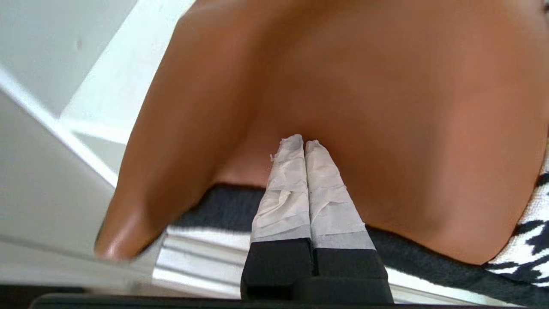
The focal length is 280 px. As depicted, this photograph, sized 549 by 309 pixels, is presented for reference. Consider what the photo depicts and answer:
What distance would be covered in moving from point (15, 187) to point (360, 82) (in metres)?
0.27

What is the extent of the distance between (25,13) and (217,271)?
536mm

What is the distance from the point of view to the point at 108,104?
0.729 feet

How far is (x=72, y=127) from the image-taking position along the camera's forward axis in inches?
8.66

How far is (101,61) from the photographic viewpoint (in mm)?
230

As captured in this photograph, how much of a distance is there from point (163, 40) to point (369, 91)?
0.18 meters

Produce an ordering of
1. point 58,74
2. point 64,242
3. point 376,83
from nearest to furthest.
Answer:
point 376,83, point 58,74, point 64,242

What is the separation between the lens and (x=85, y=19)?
211mm

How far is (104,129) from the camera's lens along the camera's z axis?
0.22m

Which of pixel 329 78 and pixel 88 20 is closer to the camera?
pixel 329 78

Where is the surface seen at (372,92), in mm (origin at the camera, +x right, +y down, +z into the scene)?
(51, -35, 146)

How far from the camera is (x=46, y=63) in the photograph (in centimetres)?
19.1

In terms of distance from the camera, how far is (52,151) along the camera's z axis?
24.2 centimetres

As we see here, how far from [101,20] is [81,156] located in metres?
0.13

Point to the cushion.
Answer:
[386,86]

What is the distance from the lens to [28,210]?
0.785 feet

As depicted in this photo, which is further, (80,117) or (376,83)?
(80,117)

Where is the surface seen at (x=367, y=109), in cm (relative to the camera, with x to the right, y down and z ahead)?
(4.9, -2.6, 14.8)
